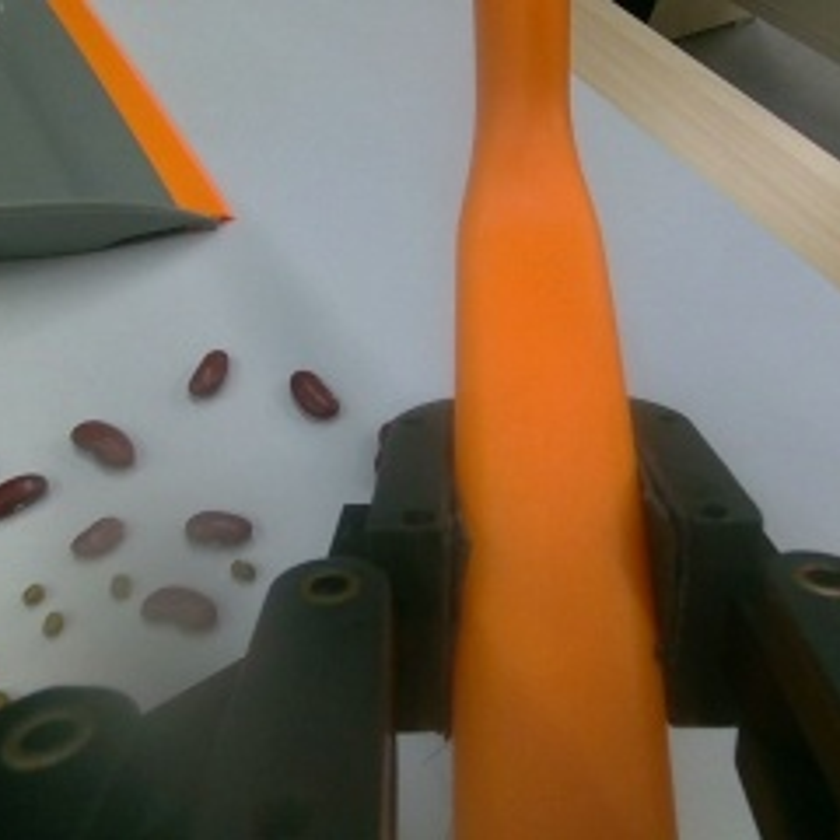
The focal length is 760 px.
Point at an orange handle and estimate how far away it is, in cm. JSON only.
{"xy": [558, 701], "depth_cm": 7.3}
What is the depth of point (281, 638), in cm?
6.3
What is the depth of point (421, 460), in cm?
9.0
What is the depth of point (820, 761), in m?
0.055
